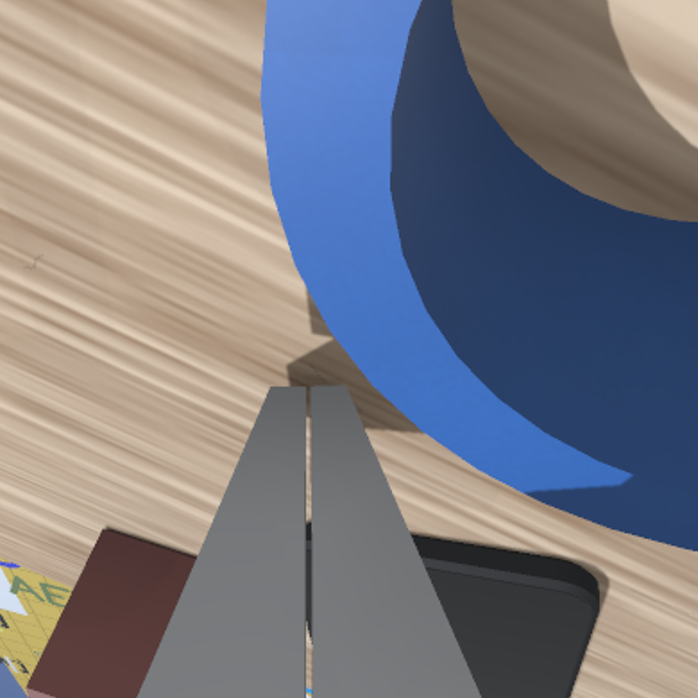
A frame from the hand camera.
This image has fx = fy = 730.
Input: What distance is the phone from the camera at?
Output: About 18.6 centimetres
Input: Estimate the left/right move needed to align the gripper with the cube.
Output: 5.5 centimetres to the left
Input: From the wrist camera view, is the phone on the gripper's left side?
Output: No
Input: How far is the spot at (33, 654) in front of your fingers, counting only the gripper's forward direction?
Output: About 7.5 centimetres
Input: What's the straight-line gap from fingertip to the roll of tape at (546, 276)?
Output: About 7.5 centimetres
